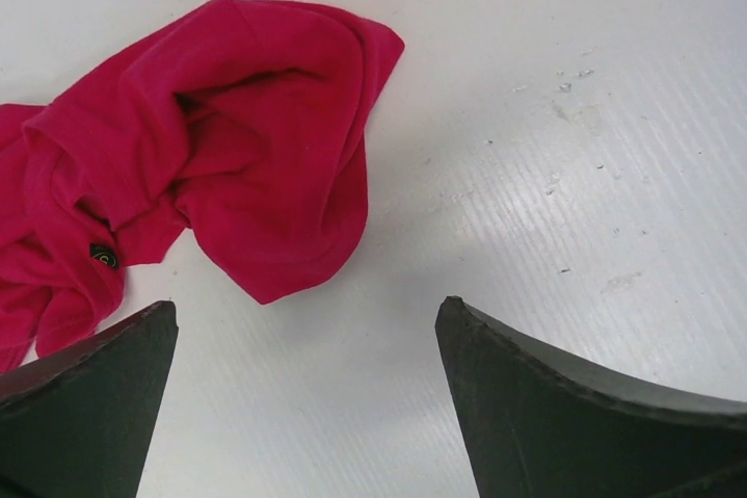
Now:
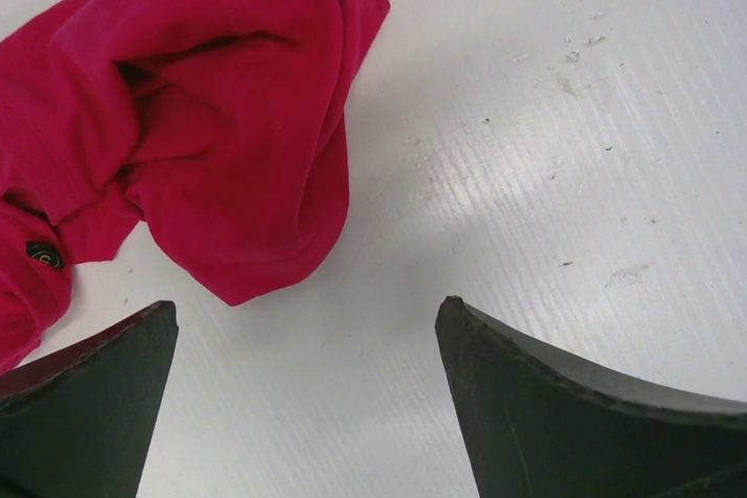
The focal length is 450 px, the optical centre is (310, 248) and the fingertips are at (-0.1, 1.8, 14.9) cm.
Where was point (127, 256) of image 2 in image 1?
[173, 259]
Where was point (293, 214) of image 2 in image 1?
[317, 220]
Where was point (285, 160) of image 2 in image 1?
[312, 174]
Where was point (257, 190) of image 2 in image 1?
[287, 201]
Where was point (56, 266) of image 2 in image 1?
[113, 266]
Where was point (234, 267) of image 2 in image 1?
[265, 269]
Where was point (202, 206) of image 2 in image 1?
[239, 214]
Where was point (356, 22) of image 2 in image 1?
[375, 59]
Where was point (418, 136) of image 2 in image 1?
[429, 156]
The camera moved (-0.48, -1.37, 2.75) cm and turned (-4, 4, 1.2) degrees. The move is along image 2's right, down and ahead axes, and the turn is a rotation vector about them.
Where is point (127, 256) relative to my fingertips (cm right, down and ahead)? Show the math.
Match in image 1: (173, 259)
Lens distortion: small
Corrected for the turn = (173, 259) rotated by (4, -4, -1.2) degrees = (138, 231)
Disparity in y = 231 - 256 = -25 px
Pixels from centre = 231 - 248 = -17 px
Depth = (focal length · move down - pixels from centre · move ahead) / disparity = (450 · (-1.37) - (-17) · 2.75) / (-25) = (-616.5 - (-46.75)) / (-25) = -569.75 / (-25) = 22.8 cm
Right of the camera = (x - centre x) · depth / focal length = (127 - 310) · 22.8 / 450 = -9.3 cm
Down from the camera = (y - centre y) · depth / focal length = (256 - 248) · 22.8 / 450 = 0.4 cm
From the fingertips = (right, down, depth) - fingertips = (-9.3, 0.4, 22.8) - (-0.1, 1.8, 14.9) = (-9.2, -1.4, 7.9) cm
Between the fingers? no
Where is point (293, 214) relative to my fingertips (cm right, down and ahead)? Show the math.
Match in image 1: (317, 220)
Lens distortion: small
Corrected for the turn = (317, 220) rotated by (4, -4, -1.2) degrees = (285, 188)
Disparity in y = 188 - 214 = -26 px
Pixels from centre = 188 - 248 = -60 px
Depth = (focal length · move down - pixels from centre · move ahead) / disparity = (450 · (-1.37) - (-60) · 2.75) / (-26) = (-616.5 - (-165)) / (-26) = -451.5 / (-26) = 17.4 cm
Right of the camera = (x - centre x) · depth / focal length = (293 - 310) · 17.4 / 450 = -0.7 cm
Down from the camera = (y - centre y) · depth / focal length = (214 - 248) · 17.4 / 450 = -1.3 cm
From the fingertips = (right, down, depth) - fingertips = (-0.7, -1.3, 17.4) - (-0.1, 1.8, 14.9) = (-0.6, -3.1, 2.5) cm
Between the fingers? no
